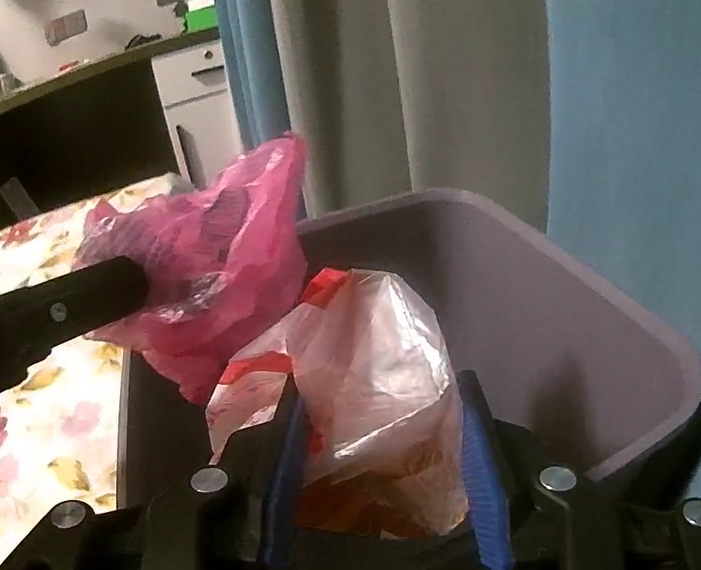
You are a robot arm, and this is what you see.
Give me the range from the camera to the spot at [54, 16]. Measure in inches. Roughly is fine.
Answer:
54 inches, roughly.
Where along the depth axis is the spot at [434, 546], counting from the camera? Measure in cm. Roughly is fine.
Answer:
13 centimetres.
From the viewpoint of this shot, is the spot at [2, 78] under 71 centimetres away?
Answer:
No
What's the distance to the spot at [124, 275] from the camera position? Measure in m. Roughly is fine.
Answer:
That's 0.14 metres.
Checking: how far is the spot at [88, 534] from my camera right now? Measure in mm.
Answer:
65 millimetres.
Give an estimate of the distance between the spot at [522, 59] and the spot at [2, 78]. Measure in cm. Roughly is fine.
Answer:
Approximately 162 centimetres.
